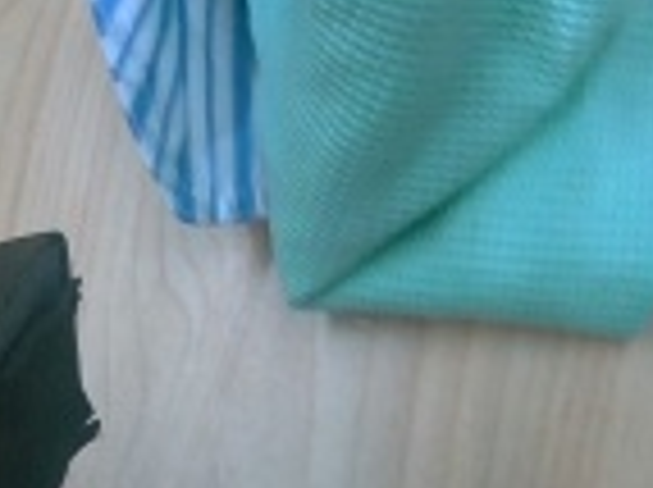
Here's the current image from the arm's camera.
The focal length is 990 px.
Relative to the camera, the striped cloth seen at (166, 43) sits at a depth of 221 millimeters.
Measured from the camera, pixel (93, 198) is 253 millimeters away.
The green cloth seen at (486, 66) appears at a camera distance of 182 millimeters.
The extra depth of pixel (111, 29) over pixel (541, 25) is 31 millimeters.
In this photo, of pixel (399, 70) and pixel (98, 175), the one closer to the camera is pixel (399, 70).
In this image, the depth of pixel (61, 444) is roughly 97 millimeters.
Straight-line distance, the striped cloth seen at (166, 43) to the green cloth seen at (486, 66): 76 millimeters.
